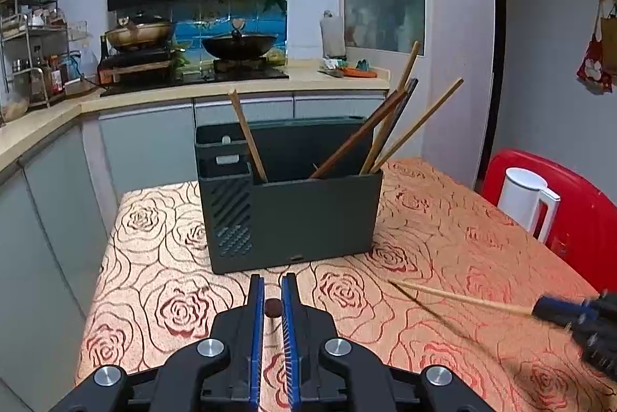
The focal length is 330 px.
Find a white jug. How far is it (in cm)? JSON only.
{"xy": [526, 189], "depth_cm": 64.0}
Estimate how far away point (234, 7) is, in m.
1.421
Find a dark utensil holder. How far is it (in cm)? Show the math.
Position in the image: (287, 220)
Edges: (201, 201), (382, 178)
Size in pixels = √((382 - 201)² + (201 - 178)²) = 182 px
Actual size ≈ 20.5 cm
Distance from the camera = focal length · actual size / size in pixels = 330 · 20.5 / 182 = 37.2 cm
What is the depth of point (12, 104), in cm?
93.7
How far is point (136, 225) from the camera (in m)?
0.489
